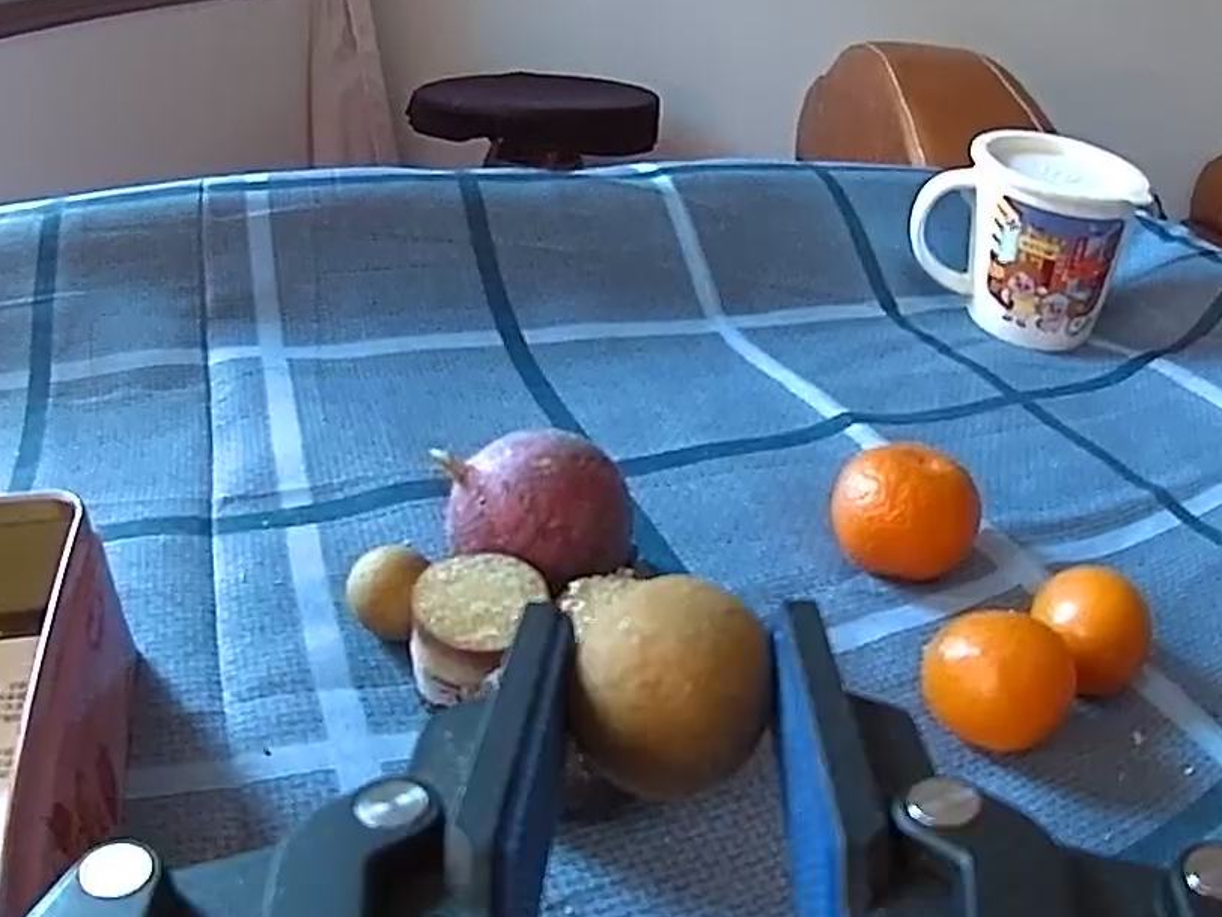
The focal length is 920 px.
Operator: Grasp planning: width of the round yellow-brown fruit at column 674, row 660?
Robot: 0.024 m
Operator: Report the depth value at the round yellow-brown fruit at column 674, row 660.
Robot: 0.103 m
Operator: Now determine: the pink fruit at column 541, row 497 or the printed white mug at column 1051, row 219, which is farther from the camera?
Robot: The printed white mug
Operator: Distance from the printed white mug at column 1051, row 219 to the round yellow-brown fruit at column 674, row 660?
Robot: 0.389 m
